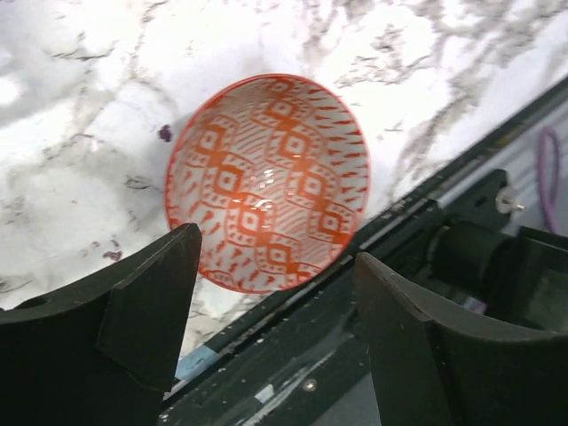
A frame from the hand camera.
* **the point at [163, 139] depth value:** 20 cm
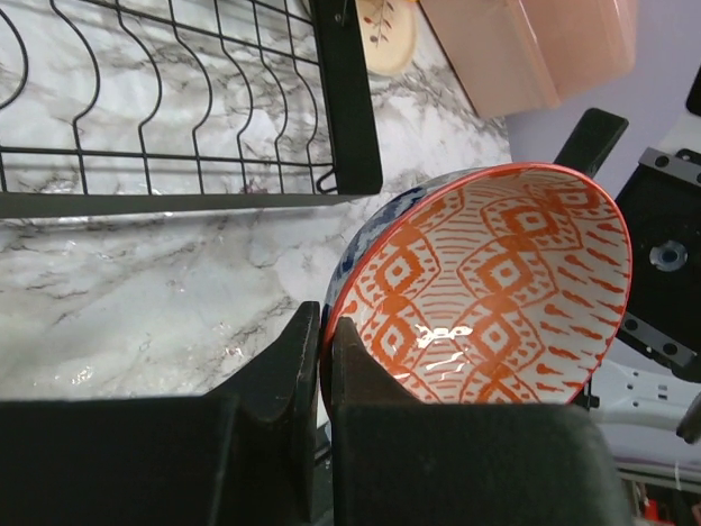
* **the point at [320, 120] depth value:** 42 cm
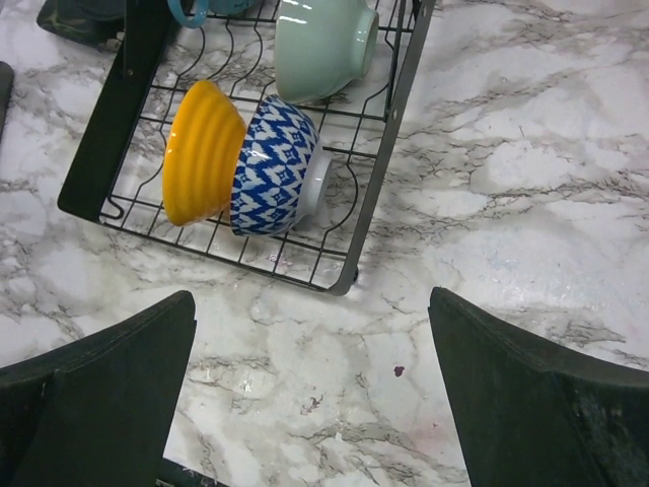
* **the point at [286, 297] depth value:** 37 cm
